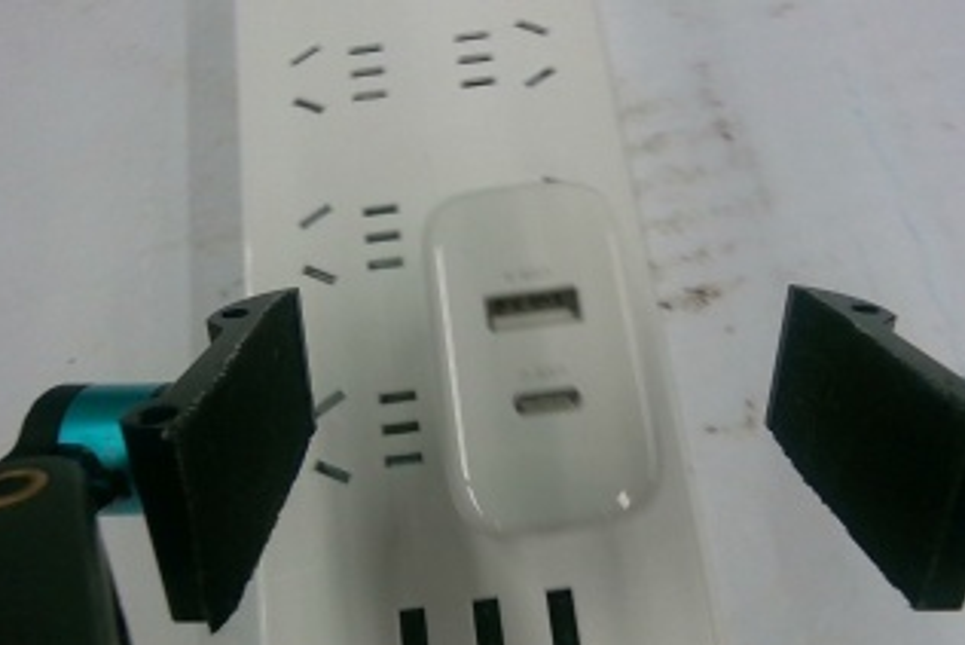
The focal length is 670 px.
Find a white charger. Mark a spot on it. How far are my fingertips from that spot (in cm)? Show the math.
Where the fingertips would meet: at (540, 404), depth ≈ 11.2 cm
White charger: at (545, 359), depth ≈ 13.6 cm
Ahead = object depth - fingertip depth = 13.6 - 11.2 = 2.4 cm
Right of the fingertips ≈ 0.3 cm
Down from the fingertips ≈ -0.8 cm
Total distance = √(ahead² + right² + down²) = √(2.4² + 0.3² + (-0.8)²) = 2.5 cm
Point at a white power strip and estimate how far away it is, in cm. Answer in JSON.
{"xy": [453, 139], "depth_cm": 14.9}
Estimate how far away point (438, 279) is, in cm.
14.1
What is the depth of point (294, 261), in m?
0.14
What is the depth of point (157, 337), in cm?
17.0
